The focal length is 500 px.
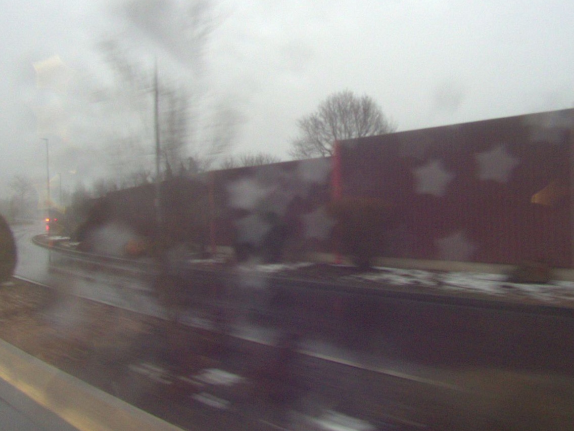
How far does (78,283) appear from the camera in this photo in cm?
2814

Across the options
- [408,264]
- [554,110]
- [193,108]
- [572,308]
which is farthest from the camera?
[408,264]

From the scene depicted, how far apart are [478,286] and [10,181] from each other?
42005mm

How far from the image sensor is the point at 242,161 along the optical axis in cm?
485

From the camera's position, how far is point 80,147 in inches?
174

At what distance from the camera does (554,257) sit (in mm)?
9792

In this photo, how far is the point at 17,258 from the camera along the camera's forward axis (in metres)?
10.6

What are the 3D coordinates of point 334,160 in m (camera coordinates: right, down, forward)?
(1.28, -1.46, 13.64)

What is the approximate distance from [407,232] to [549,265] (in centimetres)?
325

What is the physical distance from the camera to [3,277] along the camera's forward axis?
10338mm

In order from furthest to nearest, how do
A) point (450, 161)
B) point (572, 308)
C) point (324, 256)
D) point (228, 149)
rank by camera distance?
1. point (324, 256)
2. point (450, 161)
3. point (572, 308)
4. point (228, 149)

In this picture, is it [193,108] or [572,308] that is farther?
[572,308]

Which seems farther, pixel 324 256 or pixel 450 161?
pixel 324 256

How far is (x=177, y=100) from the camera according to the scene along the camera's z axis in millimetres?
4575

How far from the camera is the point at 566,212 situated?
31.9 feet

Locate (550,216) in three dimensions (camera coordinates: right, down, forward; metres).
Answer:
(5.14, 0.01, 9.86)

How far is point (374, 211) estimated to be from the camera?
11.1 meters

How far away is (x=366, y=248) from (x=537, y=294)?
3.81 metres

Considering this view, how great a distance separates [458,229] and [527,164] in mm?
1959

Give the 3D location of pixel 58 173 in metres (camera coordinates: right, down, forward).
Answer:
(-19.68, -3.51, 43.31)

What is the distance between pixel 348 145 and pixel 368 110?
40.4 m

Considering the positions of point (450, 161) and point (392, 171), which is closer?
point (450, 161)

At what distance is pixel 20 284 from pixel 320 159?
796 cm
